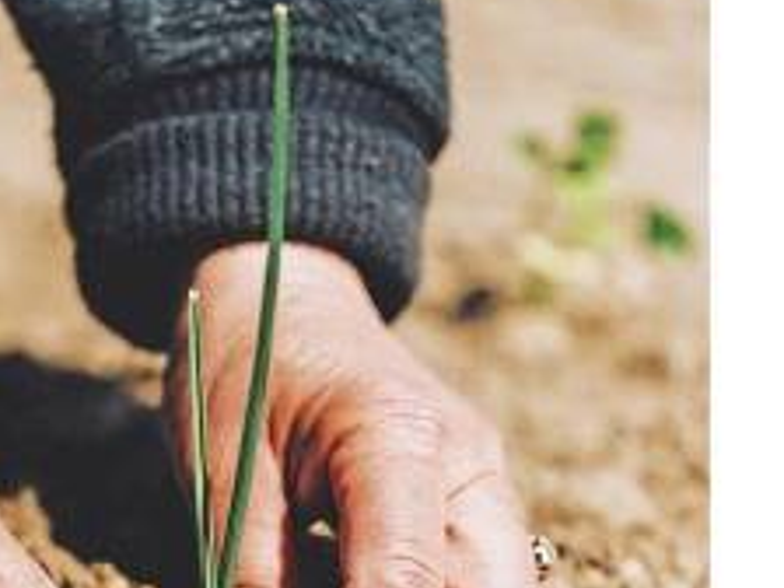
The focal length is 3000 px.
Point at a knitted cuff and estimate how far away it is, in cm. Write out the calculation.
Pixel: (222, 187)
Edges: (71, 215), (435, 152)
Size in pixels = sqrt((435 - 71)^2 + (215 - 152)^2) = 369 px
Real size: about 9.5 cm
Distance from the camera = focal length * real size / size in pixels = 3000 * 9.5 / 369 = 77.2 cm
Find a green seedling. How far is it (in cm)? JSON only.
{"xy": [257, 404], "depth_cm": 68.7}
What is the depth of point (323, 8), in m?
0.769
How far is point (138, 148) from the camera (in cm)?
76.7
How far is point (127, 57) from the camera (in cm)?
77.0
